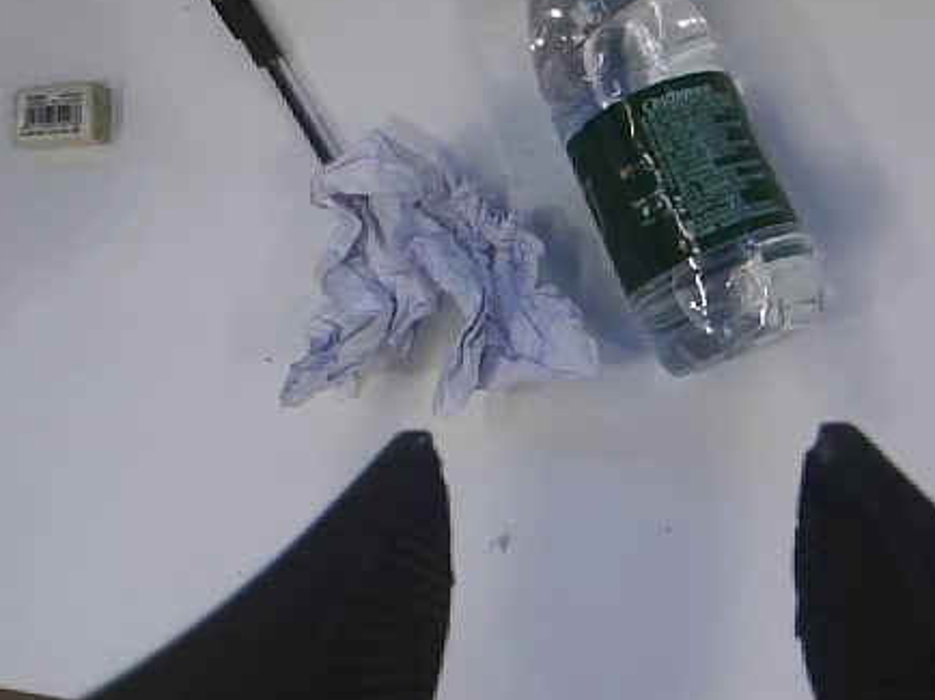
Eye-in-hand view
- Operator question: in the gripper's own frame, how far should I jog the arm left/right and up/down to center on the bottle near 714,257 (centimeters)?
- right 3cm, down 6cm
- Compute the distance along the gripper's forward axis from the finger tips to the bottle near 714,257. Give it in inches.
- 7in
